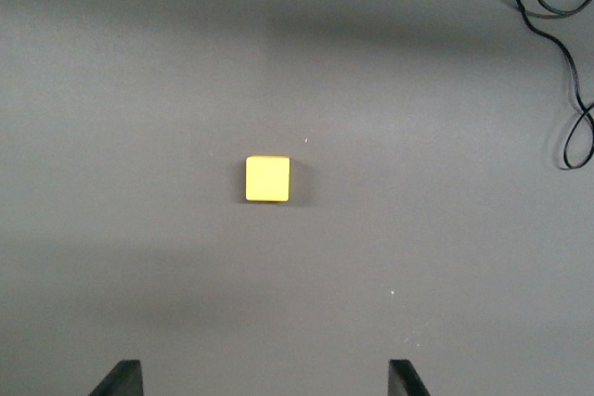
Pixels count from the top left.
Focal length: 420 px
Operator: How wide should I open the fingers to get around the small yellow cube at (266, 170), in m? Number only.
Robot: 0.050
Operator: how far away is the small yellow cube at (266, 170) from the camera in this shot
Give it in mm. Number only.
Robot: 495
